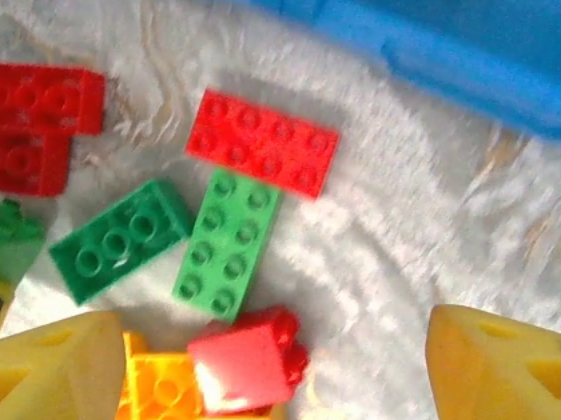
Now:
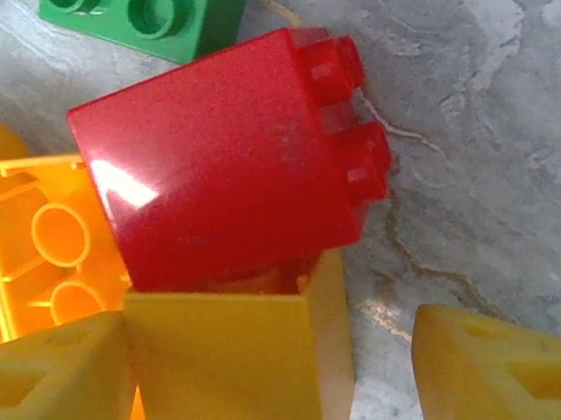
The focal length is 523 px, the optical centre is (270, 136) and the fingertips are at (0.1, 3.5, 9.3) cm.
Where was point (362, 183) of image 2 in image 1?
[294, 379]
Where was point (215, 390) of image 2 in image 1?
out of view
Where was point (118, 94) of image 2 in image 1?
[209, 339]
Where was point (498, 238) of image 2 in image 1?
[352, 398]
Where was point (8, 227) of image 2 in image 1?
[143, 385]
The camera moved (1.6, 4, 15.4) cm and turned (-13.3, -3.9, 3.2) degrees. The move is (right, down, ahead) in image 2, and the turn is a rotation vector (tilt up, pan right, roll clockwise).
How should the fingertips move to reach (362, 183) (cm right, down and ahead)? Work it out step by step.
Same point in image 1: (294, 379)
Lens distortion: too large to triangulate
Depth by eye ≈ 7.3 cm
Right of the camera = (x - centre x) · depth / focal length = (362 - 270) · 7.3 / 523 = 1.3 cm
Down from the camera = (y - centre y) · depth / focal length = (183 - 136) · 7.3 / 523 = 0.7 cm
Offset = (right, down, depth) - fingertips = (1.3, 0.7, 7.3) - (0.1, 3.5, 9.3) = (1.2, -2.8, -2.0) cm
Between the fingers? no
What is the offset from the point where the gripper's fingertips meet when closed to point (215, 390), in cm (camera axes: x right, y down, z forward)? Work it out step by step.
Same point in image 1: out of view, so can't triangulate
Depth by eye ≈ 8.5 cm
Right of the camera = (x - centre x) · depth / focal length = (215 - 270) · 8.5 / 523 = -0.9 cm
Down from the camera = (y - centre y) · depth / focal length = (390 - 136) · 8.5 / 523 = 4.1 cm
Offset = (right, down, depth) - fingertips = (-0.9, 4.1, 8.5) - (0.1, 3.5, 9.3) = (-1.0, 0.6, -0.8) cm
Between the fingers? yes
